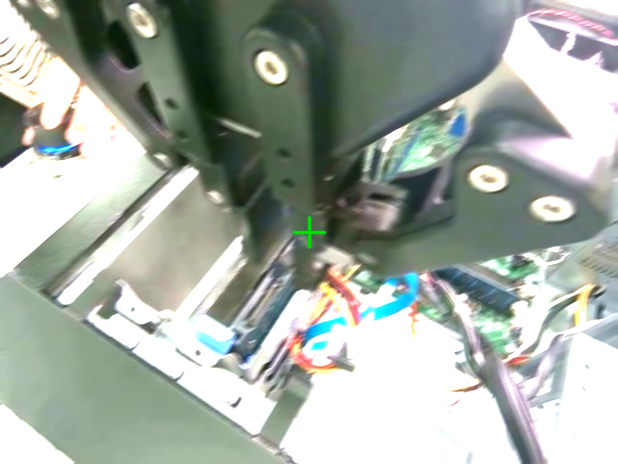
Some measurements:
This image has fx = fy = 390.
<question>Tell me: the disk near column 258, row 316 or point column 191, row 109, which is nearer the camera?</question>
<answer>point column 191, row 109</answer>
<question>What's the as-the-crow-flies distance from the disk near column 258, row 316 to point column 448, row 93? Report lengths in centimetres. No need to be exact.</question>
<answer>14</answer>
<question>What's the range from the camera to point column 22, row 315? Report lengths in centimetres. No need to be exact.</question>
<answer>15</answer>
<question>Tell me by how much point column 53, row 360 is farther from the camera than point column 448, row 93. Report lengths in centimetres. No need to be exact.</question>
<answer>8</answer>
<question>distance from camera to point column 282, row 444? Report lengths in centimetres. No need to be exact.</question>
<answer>13</answer>
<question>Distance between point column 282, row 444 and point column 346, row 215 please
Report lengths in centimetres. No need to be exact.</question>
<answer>8</answer>
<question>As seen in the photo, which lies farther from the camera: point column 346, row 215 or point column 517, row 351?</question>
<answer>point column 517, row 351</answer>
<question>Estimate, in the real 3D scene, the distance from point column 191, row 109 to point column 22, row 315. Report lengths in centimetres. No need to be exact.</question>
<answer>12</answer>
